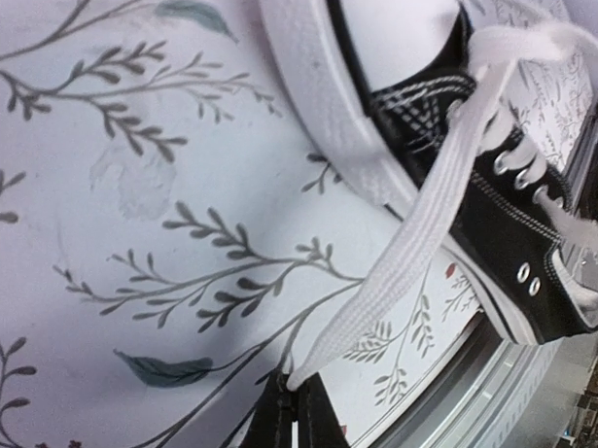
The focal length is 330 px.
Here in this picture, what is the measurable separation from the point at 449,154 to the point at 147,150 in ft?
0.251

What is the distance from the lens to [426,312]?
0.449 ft

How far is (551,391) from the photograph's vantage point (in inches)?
10.99

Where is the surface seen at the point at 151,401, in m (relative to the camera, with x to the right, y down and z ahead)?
(-0.043, 0.052, 0.081)

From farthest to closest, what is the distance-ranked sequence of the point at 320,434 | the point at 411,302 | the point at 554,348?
the point at 554,348 → the point at 411,302 → the point at 320,434

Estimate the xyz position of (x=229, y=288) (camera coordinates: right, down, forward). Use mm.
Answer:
(-20, 18, 93)

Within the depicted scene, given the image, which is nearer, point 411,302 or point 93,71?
point 93,71

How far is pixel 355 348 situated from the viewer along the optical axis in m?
0.117

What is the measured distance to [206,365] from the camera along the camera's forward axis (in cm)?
9.0

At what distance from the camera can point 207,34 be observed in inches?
3.33

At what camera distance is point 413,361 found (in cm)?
13.5

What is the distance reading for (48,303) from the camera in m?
0.067

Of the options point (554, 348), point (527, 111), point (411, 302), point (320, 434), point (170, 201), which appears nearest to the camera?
point (320, 434)

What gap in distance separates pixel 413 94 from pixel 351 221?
50 mm

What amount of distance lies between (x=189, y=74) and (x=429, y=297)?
0.419 feet

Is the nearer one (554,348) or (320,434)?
(320,434)

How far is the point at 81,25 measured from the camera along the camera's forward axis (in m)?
0.066

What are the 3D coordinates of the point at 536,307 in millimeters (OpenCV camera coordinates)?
(121, 43, 136)

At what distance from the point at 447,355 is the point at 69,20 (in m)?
0.224

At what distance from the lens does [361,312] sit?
0.238 ft

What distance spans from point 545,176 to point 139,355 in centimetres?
15.9

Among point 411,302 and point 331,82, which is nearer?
point 331,82

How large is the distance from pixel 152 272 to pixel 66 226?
26 millimetres
